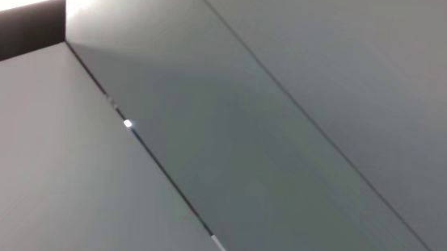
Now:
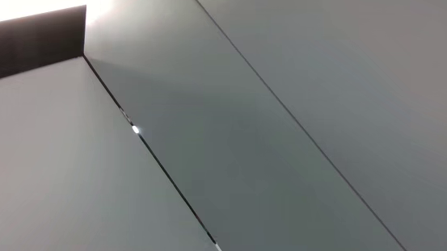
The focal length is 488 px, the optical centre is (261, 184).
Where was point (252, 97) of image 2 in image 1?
[244, 74]
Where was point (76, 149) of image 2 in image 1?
[61, 138]
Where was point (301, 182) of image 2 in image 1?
[298, 162]
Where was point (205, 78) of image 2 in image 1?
[194, 58]
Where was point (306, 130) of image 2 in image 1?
[302, 106]
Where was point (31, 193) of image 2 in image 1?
[16, 184]
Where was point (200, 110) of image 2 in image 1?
[189, 93]
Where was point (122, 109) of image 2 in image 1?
[108, 95]
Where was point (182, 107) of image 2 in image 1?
[170, 90]
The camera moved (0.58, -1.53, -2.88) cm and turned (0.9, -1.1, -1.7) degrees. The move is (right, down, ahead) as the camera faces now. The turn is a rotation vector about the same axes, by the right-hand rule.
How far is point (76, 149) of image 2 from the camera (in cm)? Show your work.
In image 1: (61, 138)
Lens distortion: small
Corrected for the turn = (61, 138) rotated by (-0.9, 1.1, 1.7) degrees = (73, 140)
Shift in y = 140 − 149 = -9 px, too small to triangulate
Depth by eye ≈ 99.2 cm
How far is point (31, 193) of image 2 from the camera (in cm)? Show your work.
In image 1: (16, 184)
Lens distortion: small
Corrected for the turn = (16, 184) rotated by (-0.9, 1.1, 1.7) degrees = (28, 185)
Shift in y = 185 − 193 = -8 px, too small to triangulate
Depth by eye ≈ 92.1 cm
